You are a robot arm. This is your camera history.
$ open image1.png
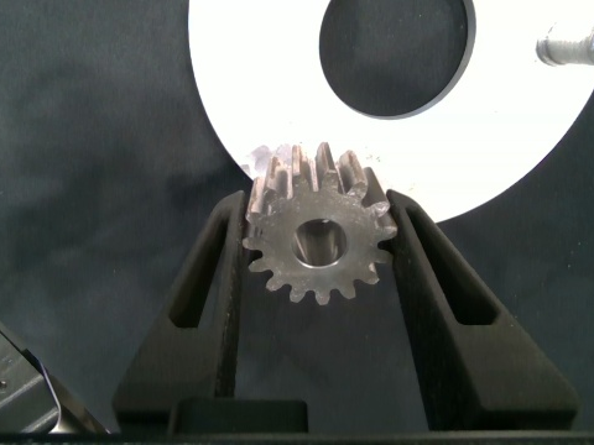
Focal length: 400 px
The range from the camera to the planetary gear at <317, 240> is 4.7 inches.
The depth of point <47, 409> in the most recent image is 11.2 inches.
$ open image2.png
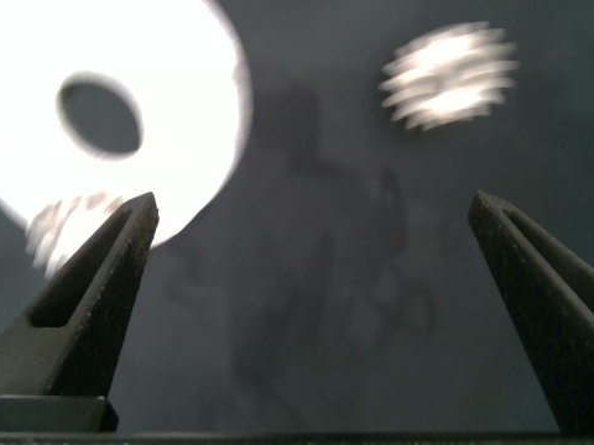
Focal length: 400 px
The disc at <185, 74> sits 7.5 inches from the camera.
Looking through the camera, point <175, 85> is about 7.6 inches away.
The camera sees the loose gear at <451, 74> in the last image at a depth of 7.9 inches.
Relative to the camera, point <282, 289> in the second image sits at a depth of 9.3 inches.
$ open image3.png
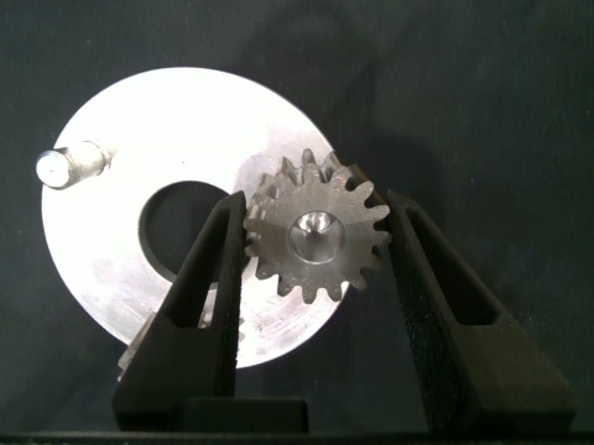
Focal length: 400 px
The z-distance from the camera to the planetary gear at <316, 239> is 4.6 inches.
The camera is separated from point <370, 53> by 5.9 inches.
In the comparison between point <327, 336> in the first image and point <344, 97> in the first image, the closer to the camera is point <344, 97> in the first image.
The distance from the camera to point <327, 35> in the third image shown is 5.8 inches.
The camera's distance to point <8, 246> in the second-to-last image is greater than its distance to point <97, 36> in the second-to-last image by 1.5 inches.
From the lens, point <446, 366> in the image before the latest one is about 10.1 inches away.
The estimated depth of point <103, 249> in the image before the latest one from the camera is 3.8 inches.
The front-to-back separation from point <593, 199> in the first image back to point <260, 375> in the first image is 1.7 inches.
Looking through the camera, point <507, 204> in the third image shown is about 6.5 inches away.
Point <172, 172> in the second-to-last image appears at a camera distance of 8.1 inches.
